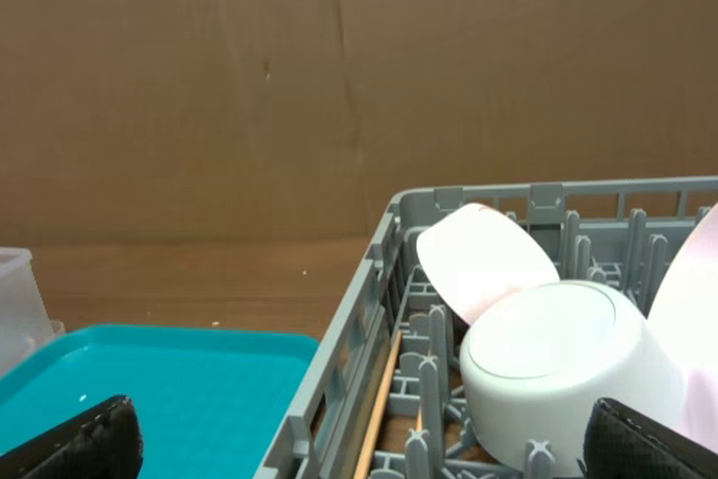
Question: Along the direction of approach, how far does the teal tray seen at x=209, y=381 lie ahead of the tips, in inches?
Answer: 10 in

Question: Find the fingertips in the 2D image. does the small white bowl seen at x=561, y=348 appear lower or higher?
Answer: Higher

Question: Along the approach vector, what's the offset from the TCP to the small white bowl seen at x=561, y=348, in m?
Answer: 0.11 m

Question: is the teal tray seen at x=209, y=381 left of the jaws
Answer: Yes

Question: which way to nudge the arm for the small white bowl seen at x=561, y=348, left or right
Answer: Right

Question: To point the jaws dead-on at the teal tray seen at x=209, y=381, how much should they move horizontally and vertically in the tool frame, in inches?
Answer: Left: 5 in / down: 8 in

